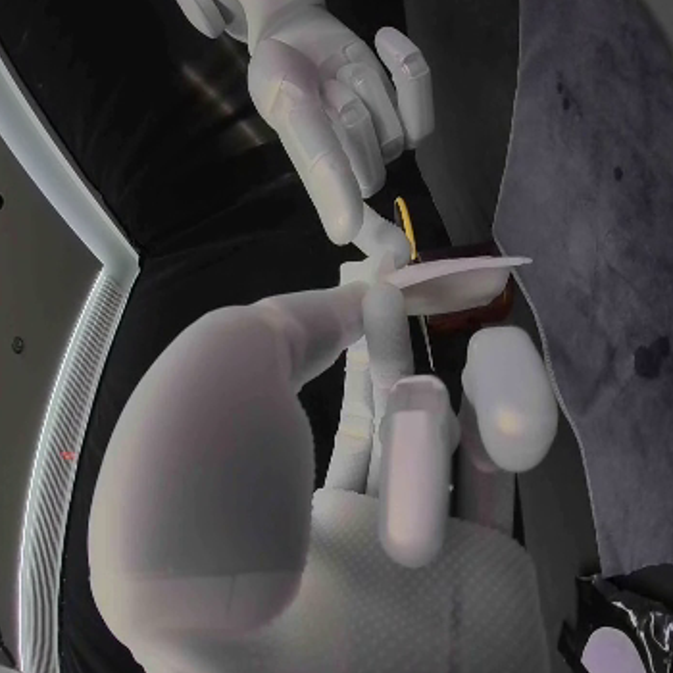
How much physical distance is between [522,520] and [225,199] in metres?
1.445

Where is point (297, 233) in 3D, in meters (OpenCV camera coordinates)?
(-0.162, -0.349, 1.057)

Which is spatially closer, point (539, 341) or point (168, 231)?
point (539, 341)

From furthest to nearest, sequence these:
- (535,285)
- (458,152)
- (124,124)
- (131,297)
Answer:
1. (131,297)
2. (124,124)
3. (458,152)
4. (535,285)

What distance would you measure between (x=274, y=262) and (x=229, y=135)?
21.37 inches

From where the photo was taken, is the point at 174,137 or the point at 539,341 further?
the point at 174,137

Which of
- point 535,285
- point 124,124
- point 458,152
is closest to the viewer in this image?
point 535,285

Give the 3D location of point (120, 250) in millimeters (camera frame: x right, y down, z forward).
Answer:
(-1293, -452, 1206)

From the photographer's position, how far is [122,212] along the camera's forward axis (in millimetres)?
1150

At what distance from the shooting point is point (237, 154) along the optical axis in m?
1.057

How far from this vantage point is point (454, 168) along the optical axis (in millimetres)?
393

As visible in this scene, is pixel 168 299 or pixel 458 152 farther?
pixel 168 299

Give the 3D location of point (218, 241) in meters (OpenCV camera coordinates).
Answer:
(-0.584, -0.393, 1.187)

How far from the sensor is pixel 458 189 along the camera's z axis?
0.399 m

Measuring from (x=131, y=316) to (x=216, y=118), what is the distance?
3.101 ft

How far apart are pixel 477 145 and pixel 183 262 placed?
1.350 metres

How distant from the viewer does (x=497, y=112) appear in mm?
224

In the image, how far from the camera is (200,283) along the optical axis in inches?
43.21

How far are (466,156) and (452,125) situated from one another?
0.062 m

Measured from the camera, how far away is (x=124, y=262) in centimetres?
123.6

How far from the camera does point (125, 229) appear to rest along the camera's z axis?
4.034 ft

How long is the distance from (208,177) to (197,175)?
0.060 m

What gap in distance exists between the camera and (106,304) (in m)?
1.122
